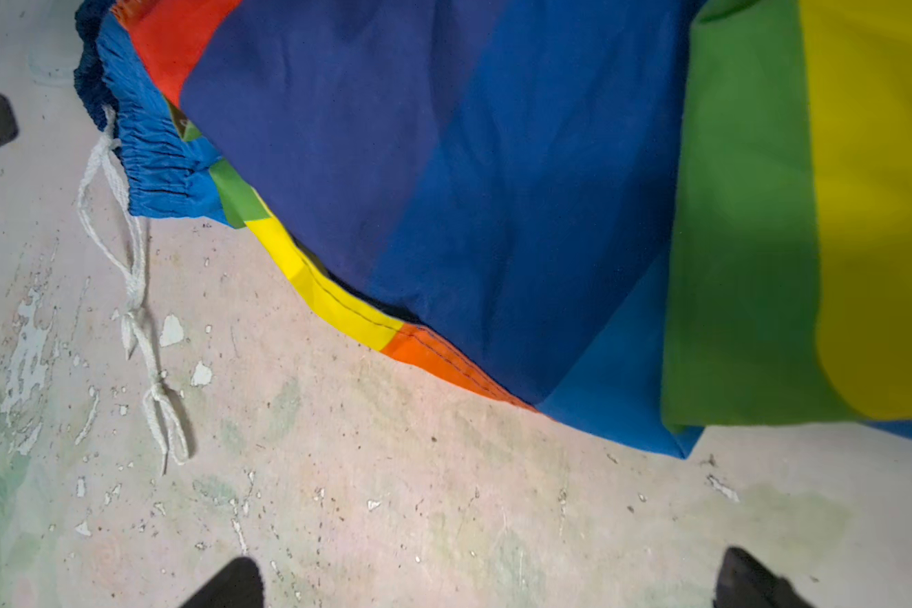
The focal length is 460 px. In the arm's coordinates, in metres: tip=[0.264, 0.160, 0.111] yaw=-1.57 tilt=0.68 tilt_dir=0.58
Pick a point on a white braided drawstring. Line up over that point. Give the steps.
White braided drawstring: pixel (133, 279)
Going straight down, the gripper lands at: (575, 464)
Gap right in the picture ≈ -0.277 m
Gap up in the picture ≈ 0.086 m
Picture right, in the arm's axes = (cos(yaw), sin(yaw)) = (cos(-1.57), sin(-1.57)) = (0.001, -1.000)
Picture up, in the arm's axes = (-sin(yaw), cos(yaw)) = (1.000, 0.001)
Move = gap right × picture right + gap up × picture up = -0.277 × (0.001, -1.000) + 0.086 × (1.000, 0.001) = (0.086, 0.277) m
Target = tip + move = (0.264, 0.160) + (0.086, 0.277) = (0.350, 0.437) m
Distance to move = √(0.086² + 0.277²) = 0.290 m
Lined up to begin with (within 0.02 m)? 0.290 ≥ 0.02, so no
